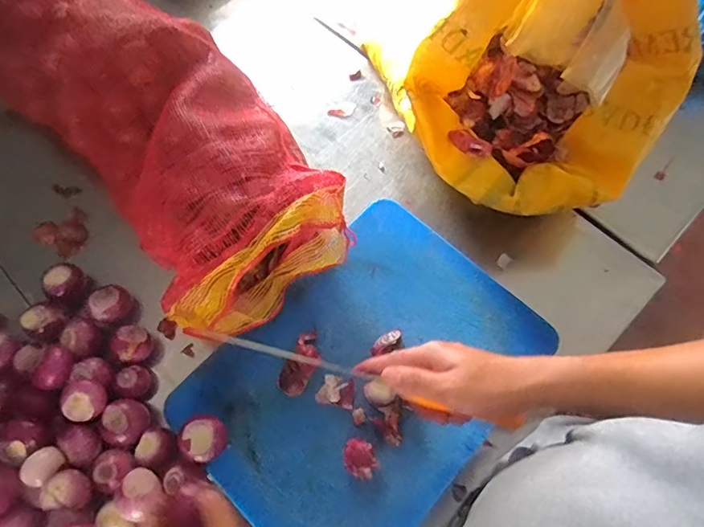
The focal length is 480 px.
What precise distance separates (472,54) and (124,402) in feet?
1.763

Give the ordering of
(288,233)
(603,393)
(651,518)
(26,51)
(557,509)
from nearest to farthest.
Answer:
(651,518)
(557,509)
(603,393)
(288,233)
(26,51)

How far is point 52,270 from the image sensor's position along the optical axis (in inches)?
23.87

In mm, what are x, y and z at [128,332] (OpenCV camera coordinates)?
(-268, 83, 575)

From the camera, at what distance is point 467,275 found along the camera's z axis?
1.985 feet

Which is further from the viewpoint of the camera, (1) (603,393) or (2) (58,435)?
(2) (58,435)

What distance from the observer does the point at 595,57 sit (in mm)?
482

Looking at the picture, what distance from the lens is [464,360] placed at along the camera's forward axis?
0.421 m

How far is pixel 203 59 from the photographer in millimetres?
647

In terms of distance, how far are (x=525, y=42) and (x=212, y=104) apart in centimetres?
37.3

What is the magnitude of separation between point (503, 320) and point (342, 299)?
20.0 centimetres

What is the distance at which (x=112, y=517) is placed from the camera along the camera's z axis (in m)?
0.502

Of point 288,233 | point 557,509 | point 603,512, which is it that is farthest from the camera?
point 288,233

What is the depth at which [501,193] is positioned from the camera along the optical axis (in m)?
0.528

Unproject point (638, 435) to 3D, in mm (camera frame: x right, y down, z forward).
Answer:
(180, 108, 301)

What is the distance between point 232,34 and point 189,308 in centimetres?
49.8

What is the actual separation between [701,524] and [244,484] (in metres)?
0.433

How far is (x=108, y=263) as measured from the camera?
0.662 metres

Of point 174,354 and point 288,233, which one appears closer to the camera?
point 288,233

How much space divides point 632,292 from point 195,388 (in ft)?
1.832

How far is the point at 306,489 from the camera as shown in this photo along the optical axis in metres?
0.525

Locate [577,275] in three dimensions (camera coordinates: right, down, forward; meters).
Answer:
(0.298, 0.016, 0.634)
